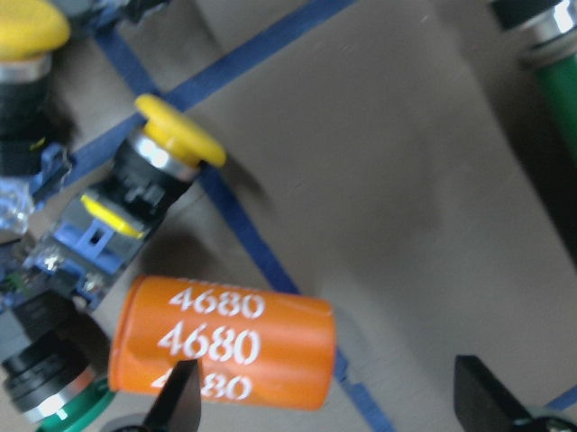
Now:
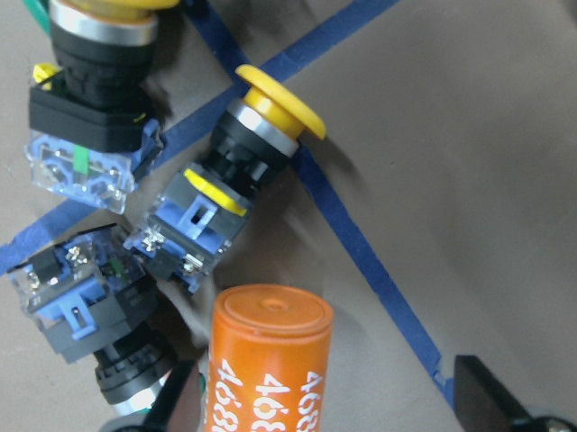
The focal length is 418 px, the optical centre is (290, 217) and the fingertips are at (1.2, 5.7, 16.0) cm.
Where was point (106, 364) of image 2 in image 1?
[12, 375]
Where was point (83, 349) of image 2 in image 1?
out of view
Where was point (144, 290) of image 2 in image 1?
[48, 303]
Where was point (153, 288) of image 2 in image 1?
[59, 301]
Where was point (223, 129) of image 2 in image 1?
[120, 156]
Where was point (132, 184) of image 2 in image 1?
[31, 206]
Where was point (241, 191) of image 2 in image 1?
[138, 214]
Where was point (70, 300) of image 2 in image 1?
out of view
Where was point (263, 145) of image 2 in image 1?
[159, 172]
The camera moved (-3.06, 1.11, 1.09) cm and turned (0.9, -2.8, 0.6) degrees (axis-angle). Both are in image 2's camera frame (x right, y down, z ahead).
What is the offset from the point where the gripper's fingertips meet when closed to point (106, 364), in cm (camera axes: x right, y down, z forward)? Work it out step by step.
In image 1: (12, 375)
Lens distortion: small
With the camera's turn undone = (12, 375) rotated by (-0.9, 2.8, -0.6) degrees = (41, 380)
Parallax in x = 41 - 106 = -65 px
Pixels from centre = 41 - 290 = -249 px
Depth = (focal length * move right - pixels from centre * move ahead) / parallax = (418 * (-3.06) - (-249) * 1.09) / (-65) = (-1279.08 - (-271.41)) / (-65) = -1007.67 / (-65) = 15.5 cm
Right of the camera = (x - centre x) * depth / focal length = (106 - 290) * 15.5 / 418 = -6.8 cm
Down from the camera = (y - centre y) * depth / focal length = (364 - 217) * 15.5 / 418 = 5.5 cm
From the fingertips = (right, down, depth) - fingertips = (-6.8, 5.5, 15.5) - (1.2, 5.7, 16.0) = (-8.0, -0.2, -0.5) cm
Between the fingers? no
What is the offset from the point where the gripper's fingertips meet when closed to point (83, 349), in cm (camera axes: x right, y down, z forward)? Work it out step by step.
In image 1: out of view, so can't triangulate
Depth: about 14.5 cm
Right of the camera = (x - centre x) * depth / focal length = (83 - 290) * 14.5 / 418 = -7.2 cm
Down from the camera = (y - centre y) * depth / focal length = (349 - 217) * 14.5 / 418 = 4.6 cm
From the fingertips = (right, down, depth) - fingertips = (-7.2, 4.6, 14.5) - (1.2, 5.7, 16.0) = (-8.4, -1.1, -1.5) cm
Between the fingers? no
